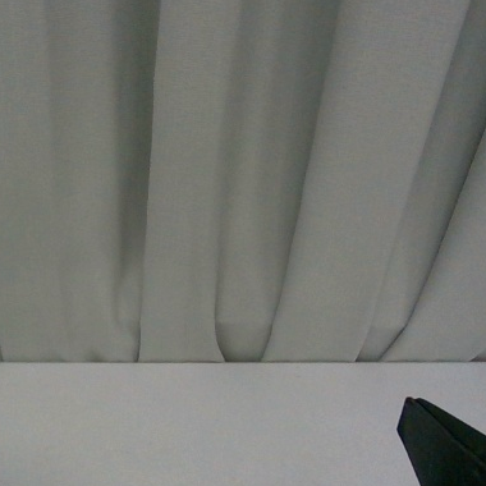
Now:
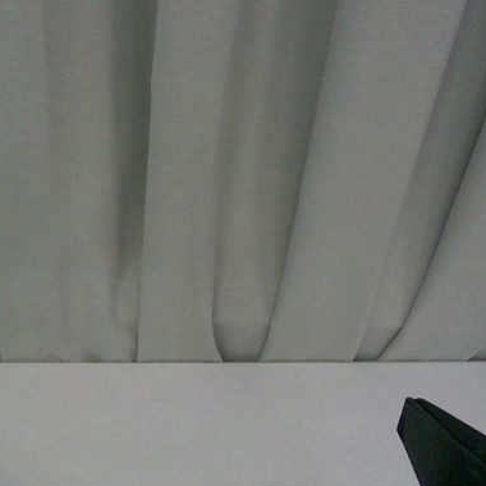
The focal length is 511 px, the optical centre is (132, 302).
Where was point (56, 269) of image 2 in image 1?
[59, 268]
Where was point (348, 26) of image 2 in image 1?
[351, 26]
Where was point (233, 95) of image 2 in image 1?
[236, 95]
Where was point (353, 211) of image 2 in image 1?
[356, 211]
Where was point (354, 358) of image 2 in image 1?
[357, 359]
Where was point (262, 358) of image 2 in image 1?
[265, 358]
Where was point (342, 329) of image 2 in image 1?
[344, 329]
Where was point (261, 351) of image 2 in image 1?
[263, 351]
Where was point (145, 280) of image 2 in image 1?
[147, 280]
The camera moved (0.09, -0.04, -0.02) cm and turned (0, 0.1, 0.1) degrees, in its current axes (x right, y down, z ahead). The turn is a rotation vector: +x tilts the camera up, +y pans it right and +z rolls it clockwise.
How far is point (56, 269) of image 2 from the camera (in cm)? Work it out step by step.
Match in image 1: (59, 268)
Lens distortion: small
Without the rotation = (59, 268) rotated by (0, -0.1, -0.1) degrees = (58, 268)
Shift in x = 58 - 56 = 2 px, too small to triangulate
Estimated depth ≈ 45.5 cm
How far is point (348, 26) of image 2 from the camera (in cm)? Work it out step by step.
Match in image 1: (351, 26)
Lens distortion: small
Without the rotation = (351, 26) rotated by (0, -0.1, -0.1) degrees = (349, 26)
Shift in x = 349 - 348 = 1 px, too small to triangulate
Estimated depth ≈ 33.4 cm
